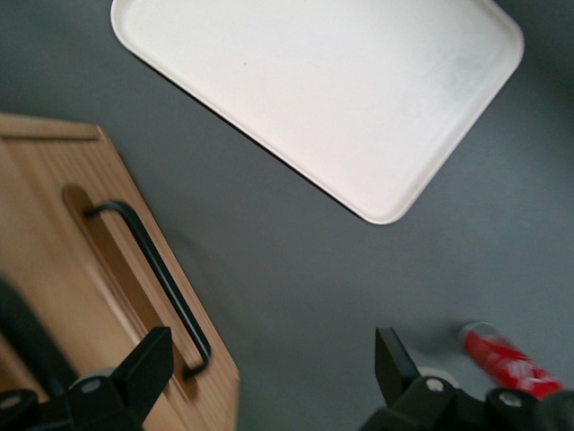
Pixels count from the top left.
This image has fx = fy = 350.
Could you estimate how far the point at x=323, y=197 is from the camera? About 420 millimetres
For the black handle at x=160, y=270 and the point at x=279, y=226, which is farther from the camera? The point at x=279, y=226
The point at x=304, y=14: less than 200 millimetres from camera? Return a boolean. False
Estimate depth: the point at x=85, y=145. About 329 millimetres
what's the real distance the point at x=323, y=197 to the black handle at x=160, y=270 About 209 millimetres
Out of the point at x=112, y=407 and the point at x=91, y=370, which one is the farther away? The point at x=91, y=370
